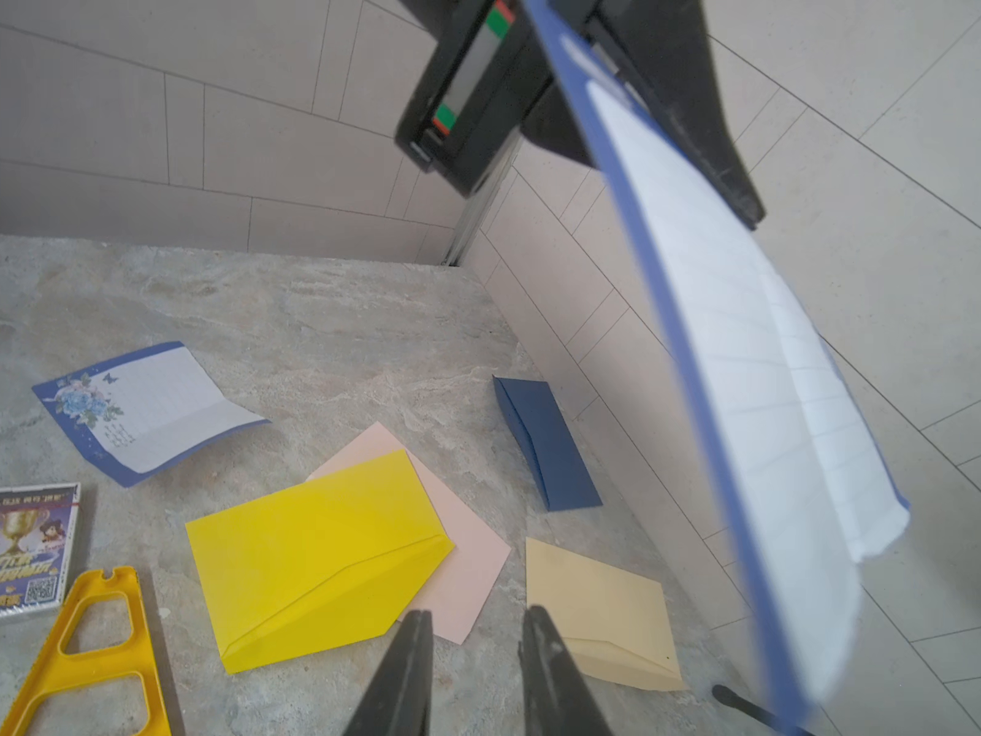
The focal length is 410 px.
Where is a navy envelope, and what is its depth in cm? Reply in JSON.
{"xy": [526, 400], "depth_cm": 68.3}
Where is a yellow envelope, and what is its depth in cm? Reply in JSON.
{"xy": [317, 558], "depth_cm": 39.5}
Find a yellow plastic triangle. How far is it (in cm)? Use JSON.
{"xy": [60, 670], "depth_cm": 27.1}
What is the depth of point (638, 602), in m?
0.544
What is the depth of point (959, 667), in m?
0.399
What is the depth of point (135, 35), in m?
0.426
